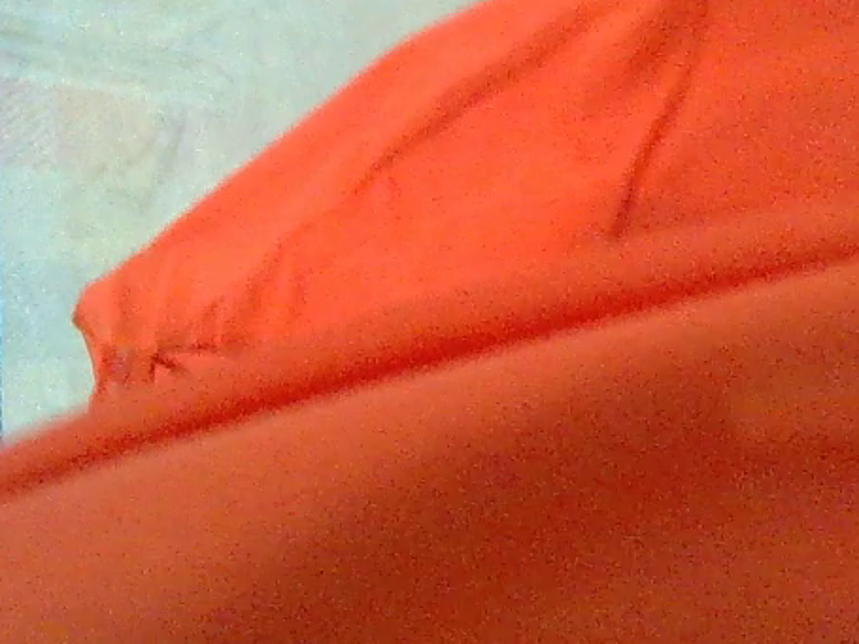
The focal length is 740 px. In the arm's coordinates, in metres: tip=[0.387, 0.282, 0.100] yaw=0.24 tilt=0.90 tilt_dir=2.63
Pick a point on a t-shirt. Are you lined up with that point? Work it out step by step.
T-shirt: at (805, 131)
Going straight down, the gripper lands at: (760, 447)
Offset right in the image ≈ 0.013 m
Offset up in the image ≈ 0.062 m
Image right, in the arm's axes = (cos(yaw), sin(yaw)) = (cos(0.24), sin(0.24)) = (0.971, 0.238)
Image up, in the arm's axes = (-sin(yaw), cos(yaw)) = (-0.238, 0.971)
Move = offset right × image right + offset up × image up = 0.013 × (0.971, 0.238) + 0.062 × (-0.238, 0.971) = (-0.002, 0.063) m
Target = tip + move = (0.387, 0.282) + (-0.002, 0.063) = (0.385, 0.345) m
Distance to move = √((-0.002)² + 0.063²) = 0.063 m
Lined up (within 0.02 m)? 0.063 ≥ 0.02, so no
